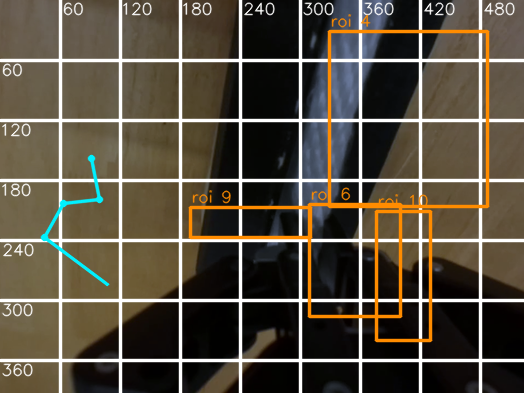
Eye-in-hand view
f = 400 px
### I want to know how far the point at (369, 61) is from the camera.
12.5 centimeters

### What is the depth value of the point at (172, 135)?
20.7 centimeters

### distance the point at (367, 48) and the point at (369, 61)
0.4 centimeters

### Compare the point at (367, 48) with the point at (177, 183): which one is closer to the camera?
the point at (367, 48)

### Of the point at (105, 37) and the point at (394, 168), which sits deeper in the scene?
the point at (394, 168)

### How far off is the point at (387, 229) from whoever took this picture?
24.4 centimeters

